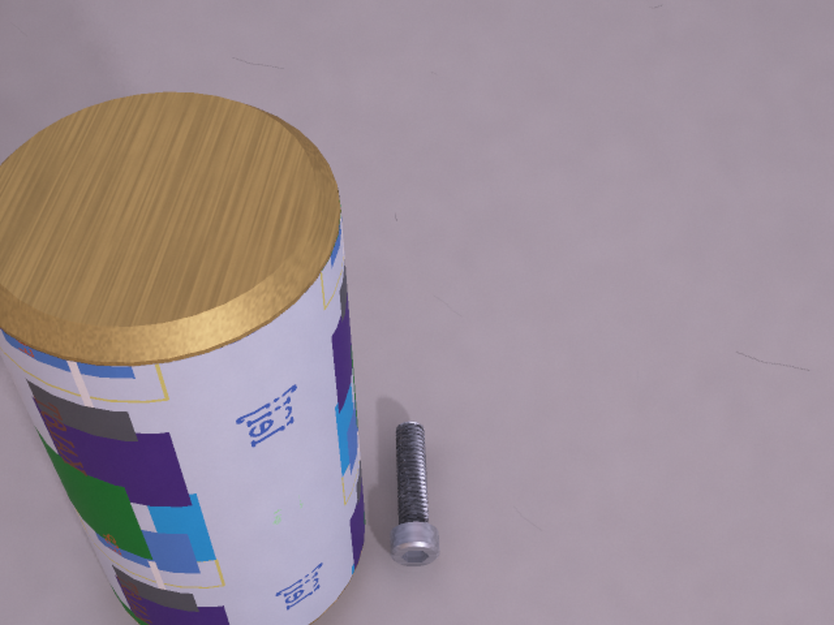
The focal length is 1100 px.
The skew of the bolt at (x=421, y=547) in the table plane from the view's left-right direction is 88 degrees.
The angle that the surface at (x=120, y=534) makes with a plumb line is 0 degrees.
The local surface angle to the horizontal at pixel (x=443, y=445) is 0 degrees.
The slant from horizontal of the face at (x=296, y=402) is 90 degrees.
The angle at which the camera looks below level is 50 degrees.
